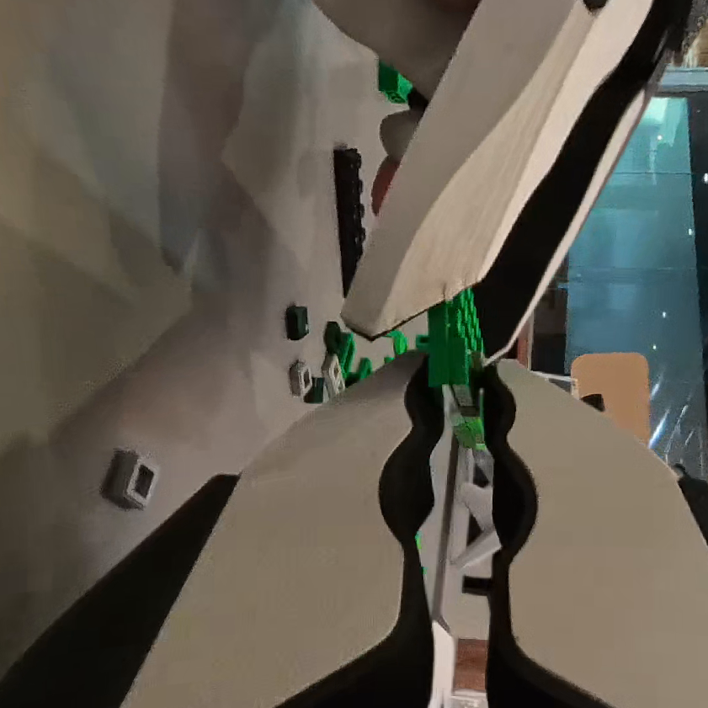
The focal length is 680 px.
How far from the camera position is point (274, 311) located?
0.184 meters

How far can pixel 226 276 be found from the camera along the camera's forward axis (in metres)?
0.157

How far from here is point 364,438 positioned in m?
0.102

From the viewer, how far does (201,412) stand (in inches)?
5.78

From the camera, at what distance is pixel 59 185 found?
0.108 meters

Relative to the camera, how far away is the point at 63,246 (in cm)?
10.8

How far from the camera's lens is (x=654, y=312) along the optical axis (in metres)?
4.617

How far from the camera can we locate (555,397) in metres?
0.107

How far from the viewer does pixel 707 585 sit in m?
0.070
